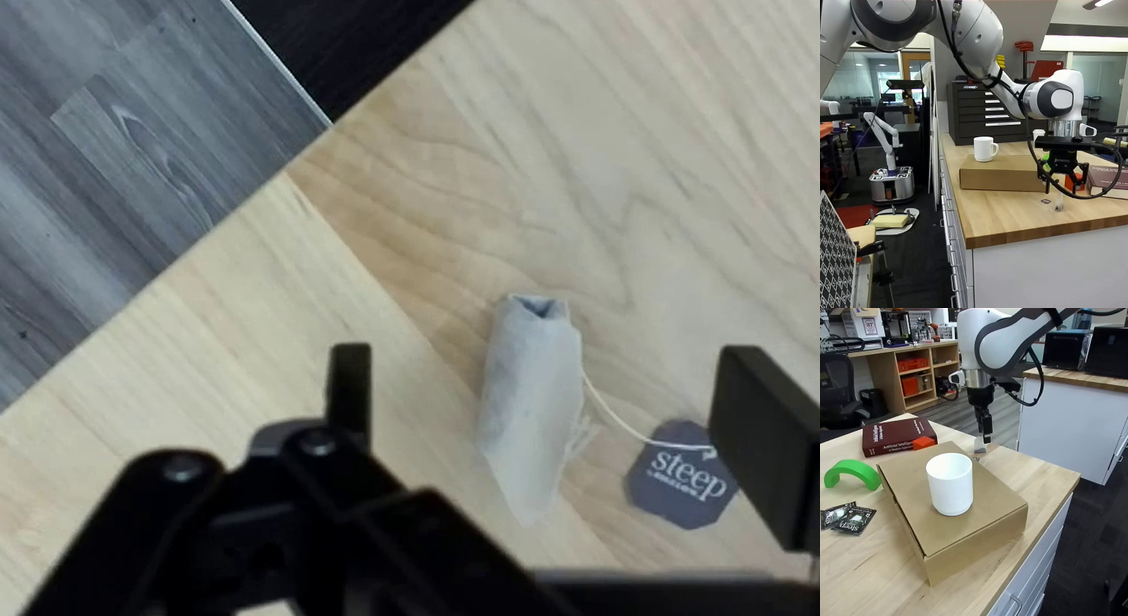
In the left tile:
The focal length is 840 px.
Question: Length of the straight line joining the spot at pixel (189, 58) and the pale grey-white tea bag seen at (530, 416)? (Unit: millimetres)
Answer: 965 millimetres.

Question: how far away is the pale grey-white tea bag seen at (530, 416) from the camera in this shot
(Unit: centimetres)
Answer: 20 centimetres.

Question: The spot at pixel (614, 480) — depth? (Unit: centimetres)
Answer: 23 centimetres.

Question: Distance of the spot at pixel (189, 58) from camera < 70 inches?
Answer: Yes.

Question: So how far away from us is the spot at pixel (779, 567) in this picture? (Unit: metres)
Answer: 0.23 metres.

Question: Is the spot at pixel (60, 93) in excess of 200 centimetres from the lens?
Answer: No.

